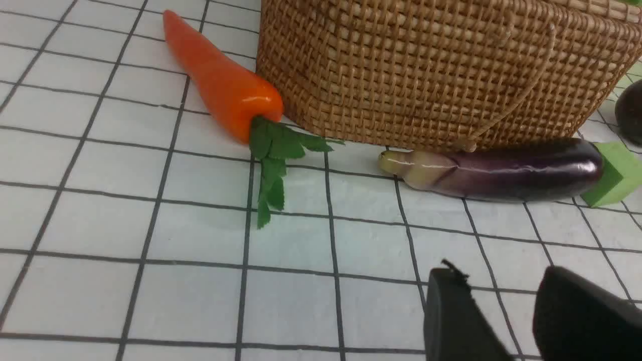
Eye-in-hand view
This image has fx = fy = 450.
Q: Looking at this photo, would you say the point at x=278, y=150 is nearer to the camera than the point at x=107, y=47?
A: Yes.
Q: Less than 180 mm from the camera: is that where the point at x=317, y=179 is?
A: No.
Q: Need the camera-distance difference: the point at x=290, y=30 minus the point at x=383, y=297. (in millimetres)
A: 51
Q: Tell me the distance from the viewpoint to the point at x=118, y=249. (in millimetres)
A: 218
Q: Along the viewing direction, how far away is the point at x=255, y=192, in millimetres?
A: 266
